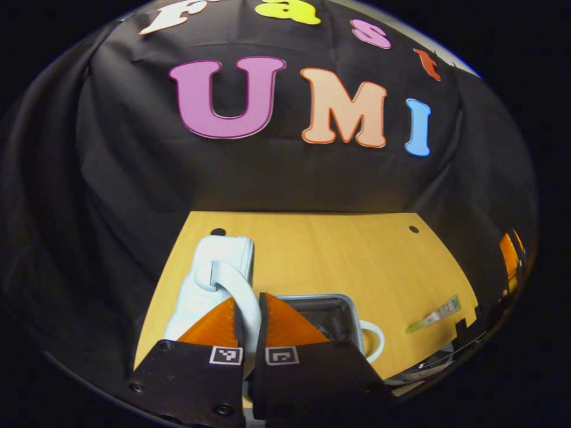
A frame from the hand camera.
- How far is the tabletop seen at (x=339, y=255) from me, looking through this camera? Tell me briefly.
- About 59.7 centimeters.
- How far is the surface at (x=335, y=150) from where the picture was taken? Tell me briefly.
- Close to 60.1 centimeters.
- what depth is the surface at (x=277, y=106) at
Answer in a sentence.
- I'd say 46.7 centimeters.
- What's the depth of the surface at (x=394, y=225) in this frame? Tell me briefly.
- Somewhere near 77.7 centimeters.
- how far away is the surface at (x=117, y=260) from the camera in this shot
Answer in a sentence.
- The depth is 55.9 centimeters.
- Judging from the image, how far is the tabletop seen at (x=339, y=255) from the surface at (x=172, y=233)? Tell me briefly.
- 68.7 centimeters
